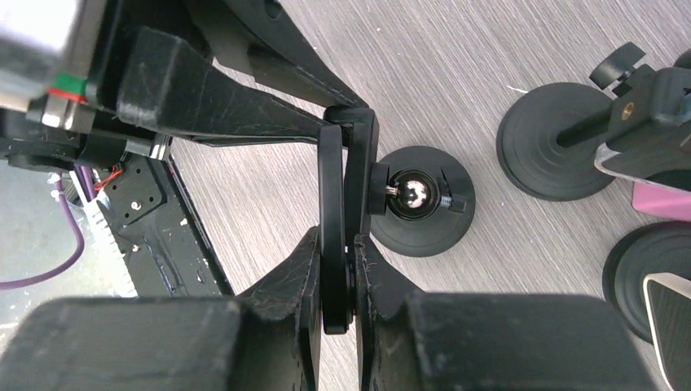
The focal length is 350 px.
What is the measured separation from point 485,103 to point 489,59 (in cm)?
4.4

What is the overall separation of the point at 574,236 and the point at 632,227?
49 mm

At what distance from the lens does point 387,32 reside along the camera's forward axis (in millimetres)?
378

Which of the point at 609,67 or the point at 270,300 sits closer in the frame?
the point at 270,300

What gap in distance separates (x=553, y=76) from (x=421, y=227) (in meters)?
0.196

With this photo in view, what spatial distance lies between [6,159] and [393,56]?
14.92 inches

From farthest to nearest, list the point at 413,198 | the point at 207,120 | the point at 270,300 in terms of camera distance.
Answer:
1. the point at 413,198
2. the point at 207,120
3. the point at 270,300

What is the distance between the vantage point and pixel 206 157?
0.421 metres

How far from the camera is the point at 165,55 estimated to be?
0.275ft

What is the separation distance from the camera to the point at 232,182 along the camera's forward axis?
41.2 cm

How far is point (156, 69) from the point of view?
8.4 centimetres

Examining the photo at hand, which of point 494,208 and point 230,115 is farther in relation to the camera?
point 494,208

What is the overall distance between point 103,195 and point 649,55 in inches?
24.36

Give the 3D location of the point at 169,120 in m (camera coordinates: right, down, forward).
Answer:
(-0.046, -0.019, 0.090)

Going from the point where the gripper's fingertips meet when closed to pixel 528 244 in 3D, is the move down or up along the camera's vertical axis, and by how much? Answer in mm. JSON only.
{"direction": "down", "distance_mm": 30}

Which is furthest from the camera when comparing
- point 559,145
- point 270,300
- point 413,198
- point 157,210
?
point 157,210

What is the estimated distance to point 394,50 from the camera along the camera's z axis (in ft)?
1.234

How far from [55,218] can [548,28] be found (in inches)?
24.79

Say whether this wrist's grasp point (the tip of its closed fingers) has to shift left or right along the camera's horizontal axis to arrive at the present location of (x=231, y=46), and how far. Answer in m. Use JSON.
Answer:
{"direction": "left", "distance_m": 0.041}

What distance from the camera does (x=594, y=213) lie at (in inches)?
12.95

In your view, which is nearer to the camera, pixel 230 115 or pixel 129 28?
pixel 129 28

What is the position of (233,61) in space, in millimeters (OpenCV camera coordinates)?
(-47, -56, 146)

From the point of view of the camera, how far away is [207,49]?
0.446ft

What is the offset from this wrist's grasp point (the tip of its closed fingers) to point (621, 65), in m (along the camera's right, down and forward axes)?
(0.160, -0.092, 0.050)

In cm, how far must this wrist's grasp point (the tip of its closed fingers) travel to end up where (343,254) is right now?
3.8

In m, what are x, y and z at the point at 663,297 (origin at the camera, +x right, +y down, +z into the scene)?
(0.186, 0.060, 0.206)

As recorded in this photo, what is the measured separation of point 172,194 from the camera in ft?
1.403
